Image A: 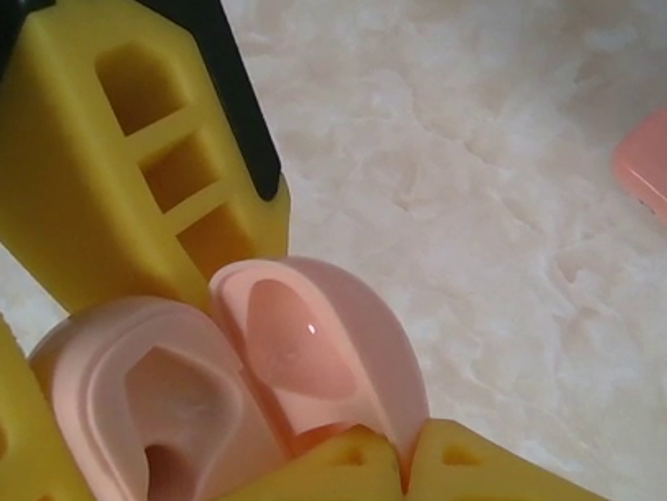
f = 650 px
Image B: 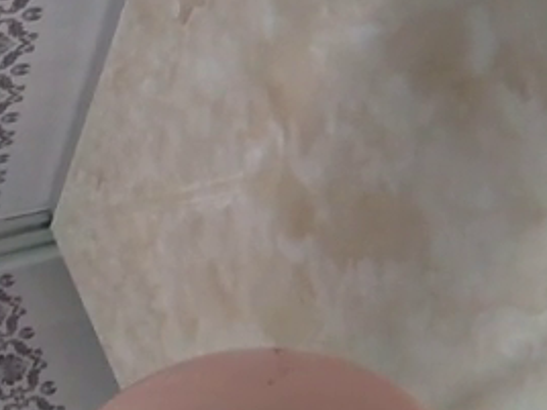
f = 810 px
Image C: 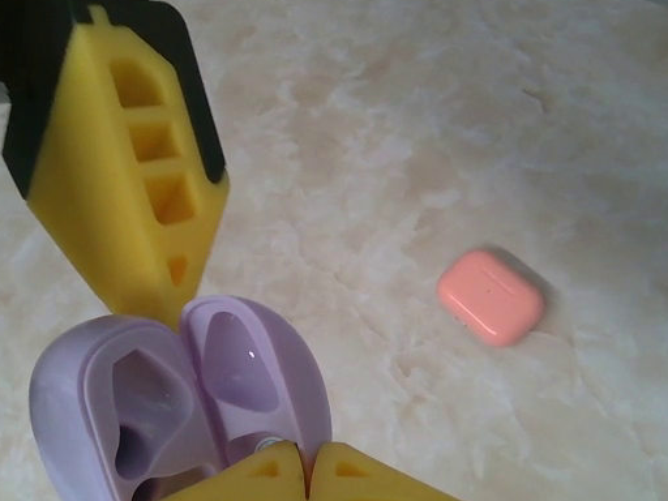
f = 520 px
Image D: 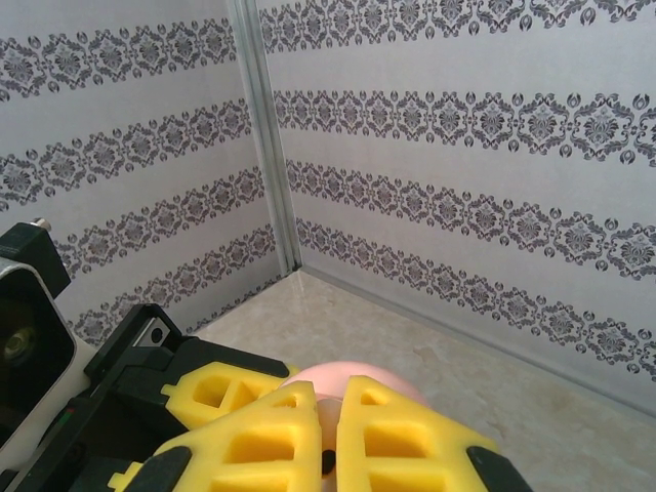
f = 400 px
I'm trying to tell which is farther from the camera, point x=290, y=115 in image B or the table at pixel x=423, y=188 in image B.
Point x=290, y=115 in image B
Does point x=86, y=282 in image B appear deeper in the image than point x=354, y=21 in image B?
Yes
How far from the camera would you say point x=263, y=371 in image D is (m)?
About 0.133 m
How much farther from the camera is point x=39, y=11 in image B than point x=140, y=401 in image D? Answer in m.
0.440 m
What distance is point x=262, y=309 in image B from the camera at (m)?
About 0.478 m
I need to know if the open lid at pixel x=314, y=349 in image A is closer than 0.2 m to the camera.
Yes
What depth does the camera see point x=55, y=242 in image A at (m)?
About 0.096 m
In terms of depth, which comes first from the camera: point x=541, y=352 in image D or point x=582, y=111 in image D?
Point x=582, y=111 in image D
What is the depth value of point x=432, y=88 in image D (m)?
About 0.545 m
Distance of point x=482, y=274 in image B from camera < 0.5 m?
Yes
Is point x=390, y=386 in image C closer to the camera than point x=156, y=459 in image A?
No
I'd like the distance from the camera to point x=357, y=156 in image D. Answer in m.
About 0.694 m
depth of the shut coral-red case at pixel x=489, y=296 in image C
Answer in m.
About 0.309 m
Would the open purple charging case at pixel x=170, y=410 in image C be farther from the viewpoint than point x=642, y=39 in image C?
No
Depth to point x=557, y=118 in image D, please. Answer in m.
About 0.453 m
